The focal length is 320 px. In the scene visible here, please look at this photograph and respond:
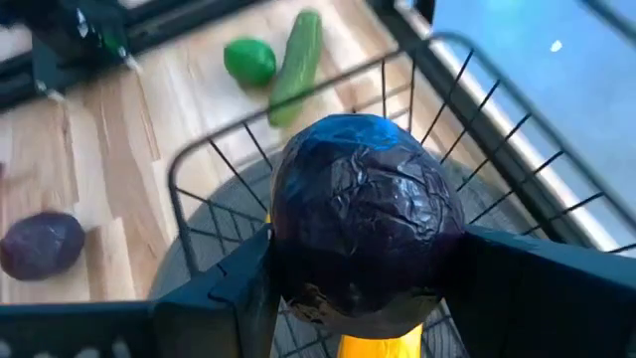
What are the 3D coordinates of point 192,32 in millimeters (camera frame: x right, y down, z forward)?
(-187, -208, 453)

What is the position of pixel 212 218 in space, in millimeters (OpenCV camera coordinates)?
(-117, 40, 334)

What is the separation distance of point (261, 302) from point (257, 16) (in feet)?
1.536

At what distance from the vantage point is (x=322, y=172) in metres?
0.079

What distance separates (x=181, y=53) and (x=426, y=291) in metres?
0.469

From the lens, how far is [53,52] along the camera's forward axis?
412mm

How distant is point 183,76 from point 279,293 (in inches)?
16.17

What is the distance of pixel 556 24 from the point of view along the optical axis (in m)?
1.216

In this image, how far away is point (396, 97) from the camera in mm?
369

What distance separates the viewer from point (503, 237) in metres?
0.078

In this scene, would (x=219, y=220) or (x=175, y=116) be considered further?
(x=175, y=116)

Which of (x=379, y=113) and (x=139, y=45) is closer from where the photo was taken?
(x=379, y=113)

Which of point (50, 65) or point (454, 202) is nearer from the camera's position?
point (454, 202)

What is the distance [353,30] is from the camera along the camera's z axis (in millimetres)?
424

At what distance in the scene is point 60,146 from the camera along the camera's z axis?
1.303 feet

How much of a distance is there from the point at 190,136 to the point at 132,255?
144 millimetres

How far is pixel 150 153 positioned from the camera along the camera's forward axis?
0.377m

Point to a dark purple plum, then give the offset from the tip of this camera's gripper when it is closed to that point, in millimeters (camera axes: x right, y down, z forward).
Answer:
(367,219), offset (-1, -9, -34)
